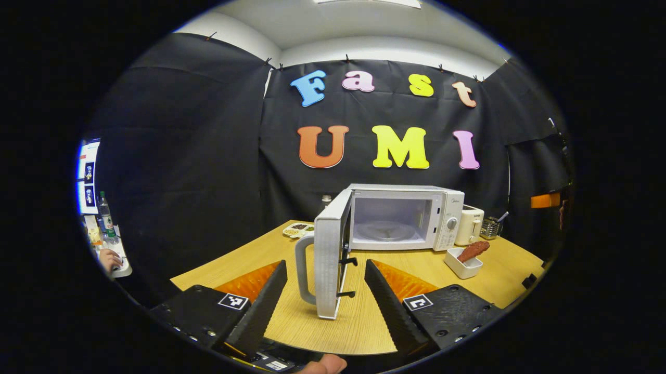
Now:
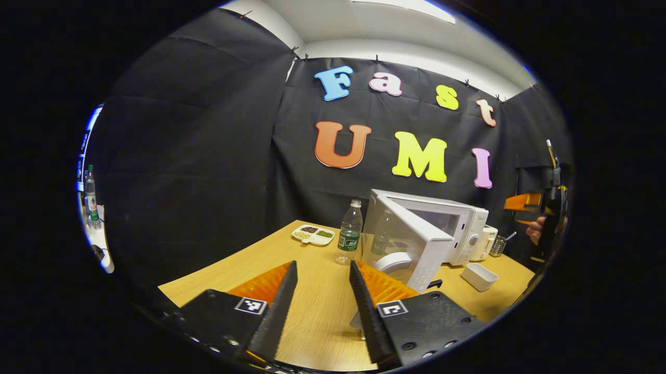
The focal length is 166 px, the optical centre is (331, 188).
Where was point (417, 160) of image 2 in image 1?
[396, 151]
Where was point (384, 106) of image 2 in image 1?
[358, 104]
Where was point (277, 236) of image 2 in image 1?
[269, 235]
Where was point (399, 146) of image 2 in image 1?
[377, 140]
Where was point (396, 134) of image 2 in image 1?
[373, 128]
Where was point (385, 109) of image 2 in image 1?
[360, 106]
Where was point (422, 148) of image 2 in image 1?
[401, 139]
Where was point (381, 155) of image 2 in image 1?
[361, 151]
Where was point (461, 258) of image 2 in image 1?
[443, 243]
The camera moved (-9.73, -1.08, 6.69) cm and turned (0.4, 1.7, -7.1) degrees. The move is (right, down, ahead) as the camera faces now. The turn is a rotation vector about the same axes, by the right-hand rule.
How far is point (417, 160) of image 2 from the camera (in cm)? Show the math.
Match in image 1: (396, 151)
Lens distortion: too large to triangulate
Estimated depth ≈ 80.7 cm
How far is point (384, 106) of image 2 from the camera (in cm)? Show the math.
Match in image 1: (358, 104)
Lens distortion: too large to triangulate
Estimated depth ≈ 82.5 cm
